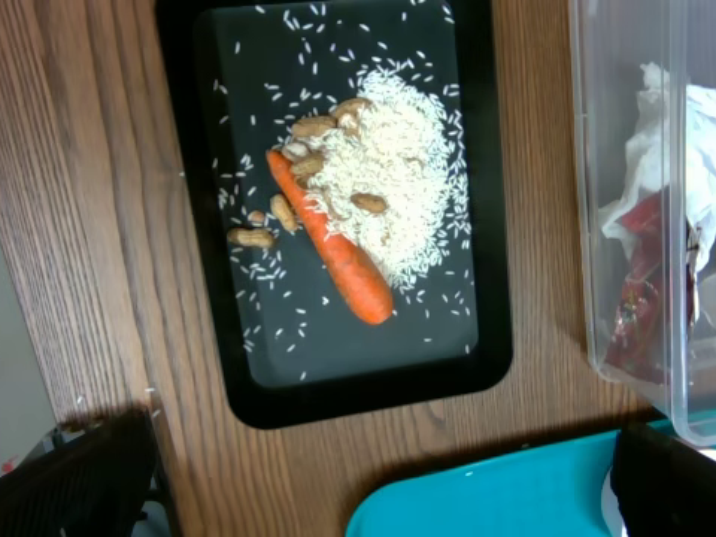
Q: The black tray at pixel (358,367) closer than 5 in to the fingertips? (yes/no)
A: no
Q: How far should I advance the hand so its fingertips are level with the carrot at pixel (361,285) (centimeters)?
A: around 20.4 cm
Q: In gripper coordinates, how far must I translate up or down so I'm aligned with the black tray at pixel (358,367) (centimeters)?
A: 14.2 cm down
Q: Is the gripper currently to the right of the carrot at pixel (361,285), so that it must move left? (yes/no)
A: yes
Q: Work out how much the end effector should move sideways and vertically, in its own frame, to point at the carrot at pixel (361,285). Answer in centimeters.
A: 1.5 cm left and 7.4 cm down
